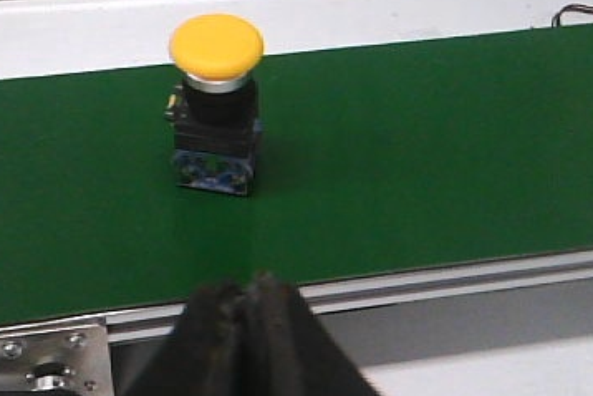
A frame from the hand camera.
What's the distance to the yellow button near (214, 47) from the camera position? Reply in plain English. I'd say 31.0 centimeters.
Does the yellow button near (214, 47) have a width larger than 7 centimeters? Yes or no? No.
